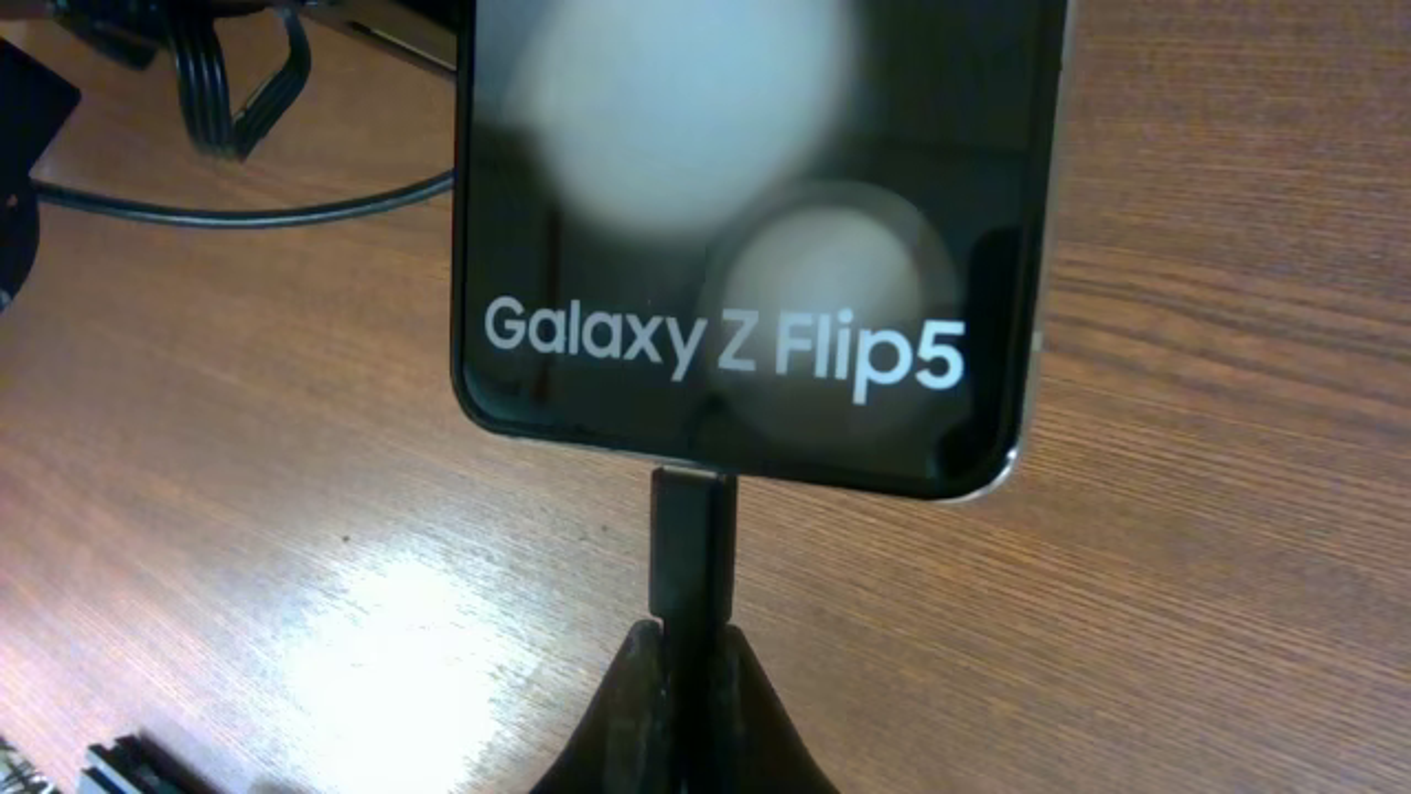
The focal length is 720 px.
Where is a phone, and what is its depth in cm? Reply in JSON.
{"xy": [752, 166], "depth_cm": 7.6}
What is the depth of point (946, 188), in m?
0.068
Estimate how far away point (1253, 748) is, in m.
0.205
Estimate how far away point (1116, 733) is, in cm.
21.9
